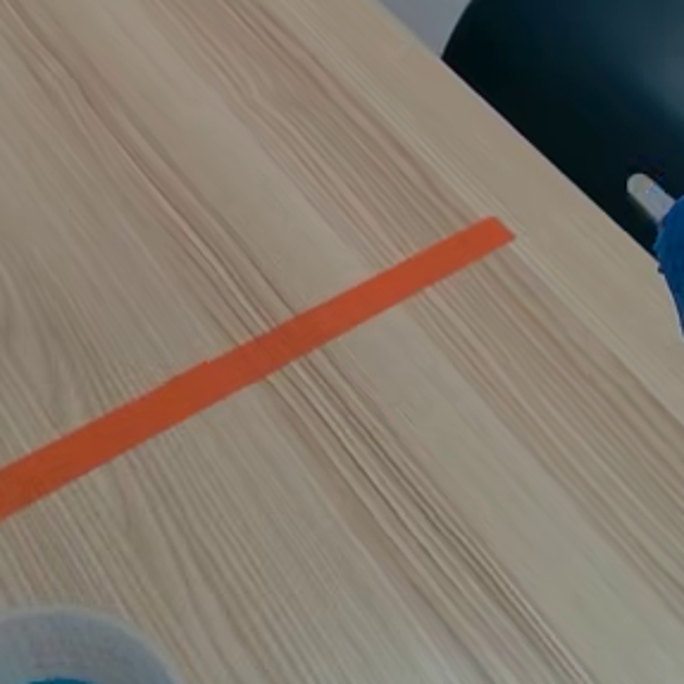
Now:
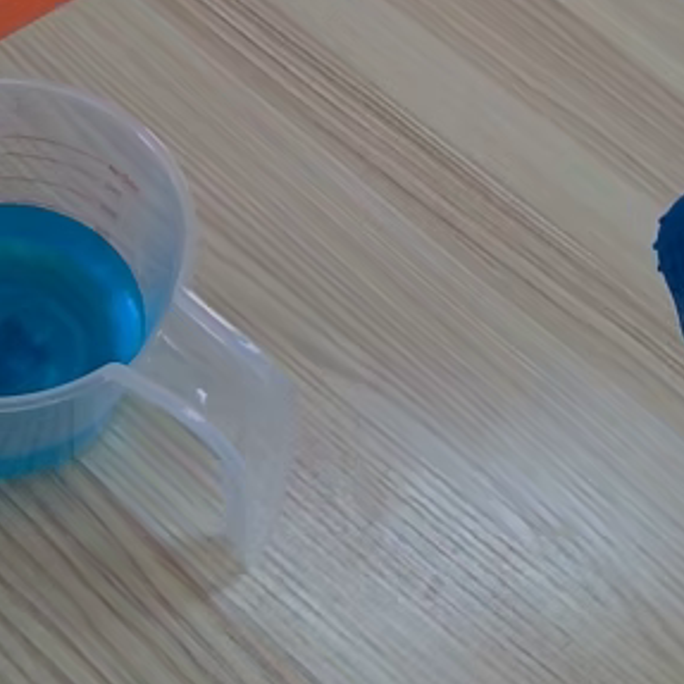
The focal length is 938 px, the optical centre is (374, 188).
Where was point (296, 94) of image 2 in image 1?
[395, 538]
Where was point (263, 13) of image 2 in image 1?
[382, 437]
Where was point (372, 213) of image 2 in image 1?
out of view
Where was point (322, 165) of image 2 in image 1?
[404, 630]
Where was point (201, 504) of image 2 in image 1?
out of view
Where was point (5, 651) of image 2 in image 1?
out of view
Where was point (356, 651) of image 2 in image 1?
out of view
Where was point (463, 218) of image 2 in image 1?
out of view
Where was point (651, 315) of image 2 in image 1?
out of view
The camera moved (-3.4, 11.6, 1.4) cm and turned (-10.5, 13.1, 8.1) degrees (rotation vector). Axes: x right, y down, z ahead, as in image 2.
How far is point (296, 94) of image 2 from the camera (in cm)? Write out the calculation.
In image 1: (395, 538)
Lens distortion: small
Corrected for the turn = (395, 538) rotated by (10.5, -13.1, -8.1) degrees = (218, 365)
Disparity in y = 365 - 94 = 271 px
Pixels from centre = 365 - 188 = 177 px
Depth = (focal length · move down - pixels from centre · move ahead) / disparity = (938 · 11.6 - 177 · 1.4) / 271 = (10880.8 - 247.8) / 271 = 10633 / 271 = 39.2 cm
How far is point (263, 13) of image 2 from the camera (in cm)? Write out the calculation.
In image 1: (382, 437)
Lens distortion: small
Corrected for the turn = (382, 437) rotated by (10.5, -13.1, -8.1) degrees = (190, 274)
Disparity in y = 274 - 13 = 261 px
Pixels from centre = 274 - 188 = 86 px
Depth = (focal length · move down - pixels from centre · move ahead) / disparity = (938 · 11.6 - 86 · 1.4) / 261 = (10880.8 - 120.4) / 261 = 10760.4 / 261 = 41.2 cm
